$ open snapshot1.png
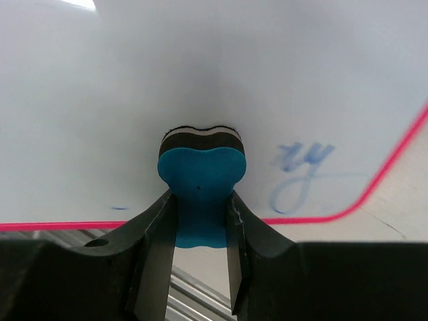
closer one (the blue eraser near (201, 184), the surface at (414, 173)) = blue eraser near (201, 184)
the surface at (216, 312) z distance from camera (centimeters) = 28.8
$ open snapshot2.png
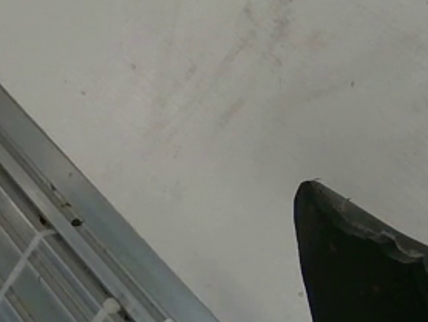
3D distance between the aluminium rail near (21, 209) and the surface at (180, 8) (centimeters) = 16.5
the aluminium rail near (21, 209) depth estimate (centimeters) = 38.4
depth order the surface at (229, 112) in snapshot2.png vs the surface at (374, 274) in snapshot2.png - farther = surface at (229, 112) in snapshot2.png
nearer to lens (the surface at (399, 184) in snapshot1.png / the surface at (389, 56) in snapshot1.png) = surface at (389, 56) in snapshot1.png
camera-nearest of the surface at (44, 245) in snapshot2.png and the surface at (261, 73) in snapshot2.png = surface at (261, 73) in snapshot2.png
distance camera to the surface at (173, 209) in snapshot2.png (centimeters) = 33.3
